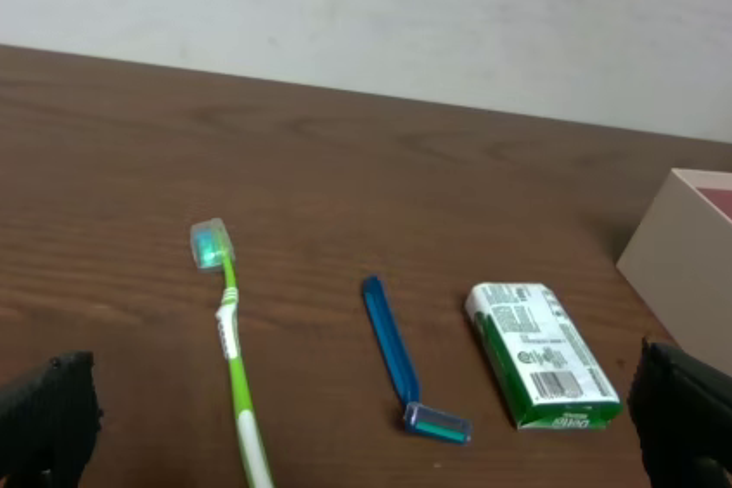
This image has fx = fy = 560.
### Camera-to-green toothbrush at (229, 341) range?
29.4cm

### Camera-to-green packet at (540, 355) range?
30.4cm

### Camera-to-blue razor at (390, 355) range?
31.0cm

